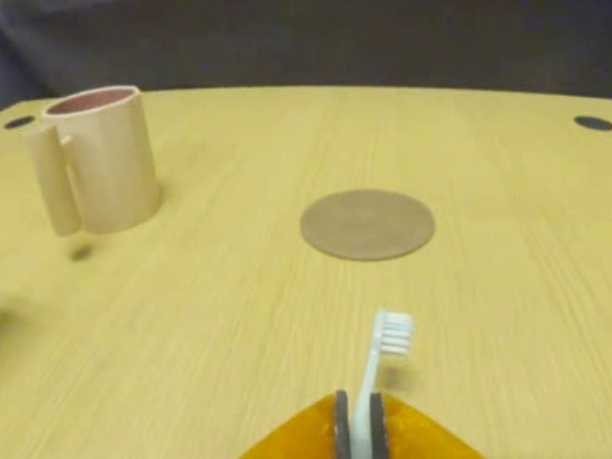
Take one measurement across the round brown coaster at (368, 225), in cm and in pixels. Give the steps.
True size ≈ 10.0 cm
Opposite edges: (300, 225), (435, 225)
Size in the image = 435 - 300 = 135 px
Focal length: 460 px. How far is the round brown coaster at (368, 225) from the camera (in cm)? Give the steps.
Depth = focal length * true size / size in the image = 460 * 10.0 / 135 = 34.1 cm
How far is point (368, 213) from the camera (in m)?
0.356
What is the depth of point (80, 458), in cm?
14.5
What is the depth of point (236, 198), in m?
0.379
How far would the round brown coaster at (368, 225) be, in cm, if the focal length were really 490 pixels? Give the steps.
Depth = focal length * true size / size in the image = 490 * 10.0 / 135 = 36.3 cm
